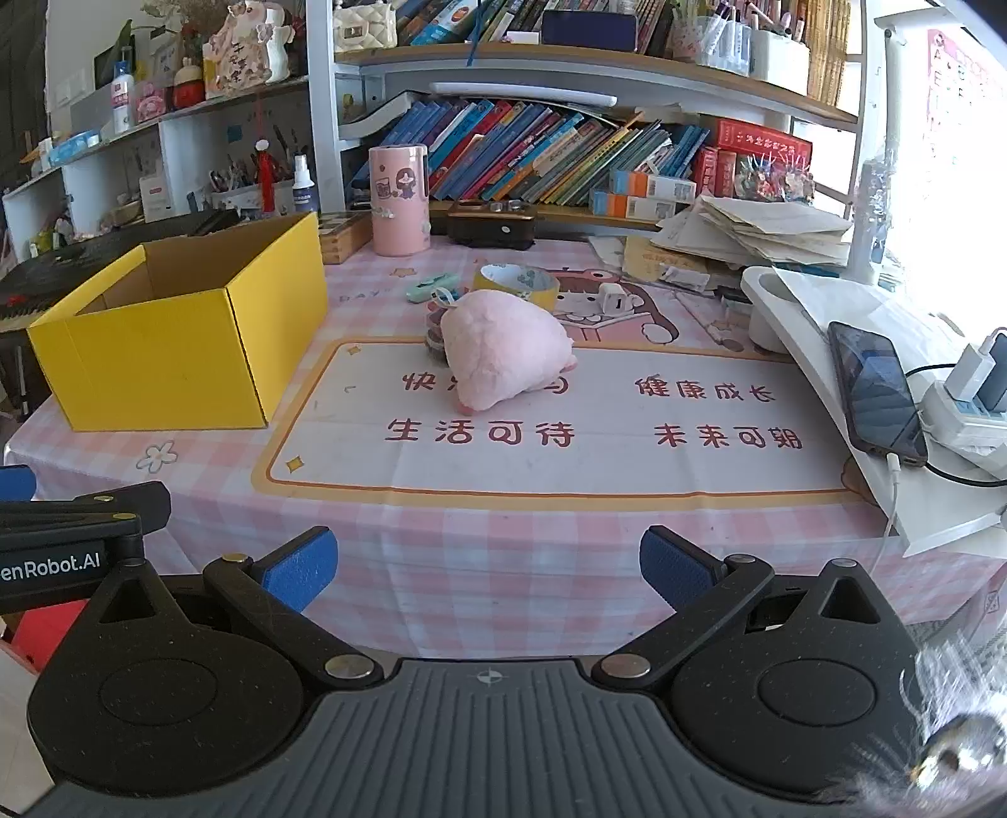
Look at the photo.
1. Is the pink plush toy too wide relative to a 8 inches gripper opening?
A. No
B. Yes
A
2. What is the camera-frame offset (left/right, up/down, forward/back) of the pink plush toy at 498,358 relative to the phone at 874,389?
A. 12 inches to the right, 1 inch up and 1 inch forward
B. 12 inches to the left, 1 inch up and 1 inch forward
B
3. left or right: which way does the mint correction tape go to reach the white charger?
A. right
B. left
A
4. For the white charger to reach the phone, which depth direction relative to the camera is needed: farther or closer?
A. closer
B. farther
A
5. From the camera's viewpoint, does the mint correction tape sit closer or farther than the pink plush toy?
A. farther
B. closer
A
